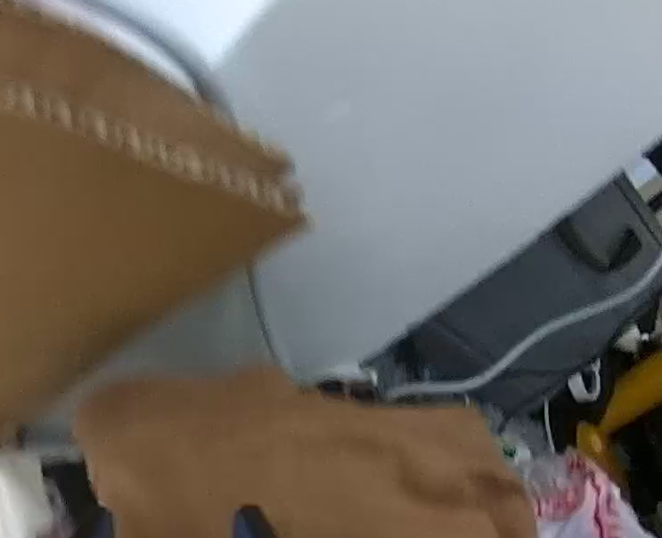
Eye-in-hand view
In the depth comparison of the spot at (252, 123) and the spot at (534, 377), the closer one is the spot at (252, 123).
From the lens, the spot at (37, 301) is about 18.0 cm away.
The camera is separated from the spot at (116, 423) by 19.5 cm.
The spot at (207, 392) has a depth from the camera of 22.2 cm.
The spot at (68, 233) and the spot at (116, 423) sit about 7.1 cm from each other.
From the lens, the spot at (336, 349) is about 36.4 cm away.
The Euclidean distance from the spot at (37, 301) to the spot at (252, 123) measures 8.6 cm.
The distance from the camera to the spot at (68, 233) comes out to 15.4 cm.
